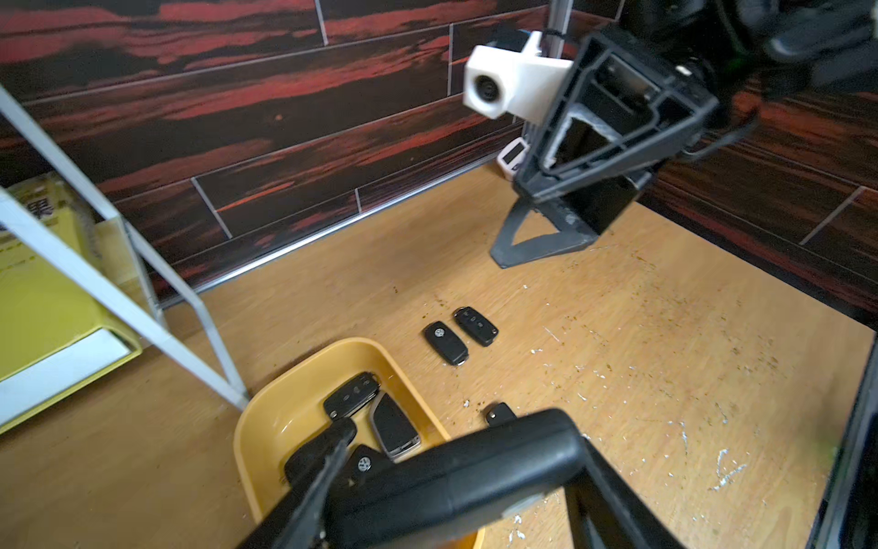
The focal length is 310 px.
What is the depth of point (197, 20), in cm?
34.7
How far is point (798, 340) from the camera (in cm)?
45.1
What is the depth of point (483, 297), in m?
0.49
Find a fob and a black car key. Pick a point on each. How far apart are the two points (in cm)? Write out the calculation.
Fob: pixel (358, 391), depth ≈ 37.2 cm
Black car key: pixel (440, 336), depth ≈ 42.4 cm
Offset in the image plane ≈ 11.2 cm
Depth offset = 42.4 − 37.2 = 5.2 cm
Distance = √(offset in the image plane² + depth offset²) = √(11.2² + 5.2²) = 12.3 cm
